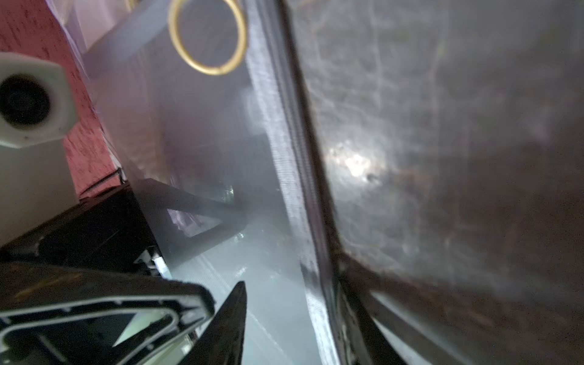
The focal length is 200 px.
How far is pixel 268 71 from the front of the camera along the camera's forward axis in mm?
71

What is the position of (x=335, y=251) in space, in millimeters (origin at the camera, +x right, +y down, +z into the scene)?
(21, 30, 91)

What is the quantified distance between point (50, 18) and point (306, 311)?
70.7 centimetres

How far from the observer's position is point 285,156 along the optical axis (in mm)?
81

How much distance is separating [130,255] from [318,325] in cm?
13.8

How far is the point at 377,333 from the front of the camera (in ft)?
0.21

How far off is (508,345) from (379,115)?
0.07 m

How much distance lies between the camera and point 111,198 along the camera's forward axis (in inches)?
5.22

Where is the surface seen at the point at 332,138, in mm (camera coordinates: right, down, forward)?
(15, -13, 71)

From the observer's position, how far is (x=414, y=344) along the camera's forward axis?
7.9 centimetres

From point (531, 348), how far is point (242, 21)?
122 mm

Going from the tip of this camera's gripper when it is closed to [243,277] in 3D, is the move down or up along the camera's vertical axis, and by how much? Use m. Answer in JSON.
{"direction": "down", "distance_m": 0.029}

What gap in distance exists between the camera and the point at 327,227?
8.8 centimetres

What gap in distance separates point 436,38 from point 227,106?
0.234 ft

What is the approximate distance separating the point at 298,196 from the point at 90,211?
0.426 ft

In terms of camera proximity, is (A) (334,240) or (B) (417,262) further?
(A) (334,240)

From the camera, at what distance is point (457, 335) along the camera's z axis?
0.07 metres

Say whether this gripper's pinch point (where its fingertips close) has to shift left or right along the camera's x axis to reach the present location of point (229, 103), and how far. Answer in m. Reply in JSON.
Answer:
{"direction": "left", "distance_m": 0.025}

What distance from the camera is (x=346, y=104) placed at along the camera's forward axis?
6.3 centimetres

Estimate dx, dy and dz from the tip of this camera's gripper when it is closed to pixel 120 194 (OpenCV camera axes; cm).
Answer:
(-11.3, -4.1, 4.2)

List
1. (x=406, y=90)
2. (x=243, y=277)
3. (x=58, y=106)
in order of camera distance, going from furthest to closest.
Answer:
(x=243, y=277)
(x=58, y=106)
(x=406, y=90)

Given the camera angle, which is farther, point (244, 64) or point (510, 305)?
point (244, 64)

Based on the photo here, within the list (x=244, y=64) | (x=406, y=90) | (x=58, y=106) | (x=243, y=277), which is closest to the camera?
(x=406, y=90)

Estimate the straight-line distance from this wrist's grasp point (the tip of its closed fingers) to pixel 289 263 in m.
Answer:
0.02

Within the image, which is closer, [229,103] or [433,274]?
[433,274]

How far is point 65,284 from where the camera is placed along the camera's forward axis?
3.06 inches

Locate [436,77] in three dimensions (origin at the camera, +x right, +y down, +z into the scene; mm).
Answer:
(34, -22, 47)
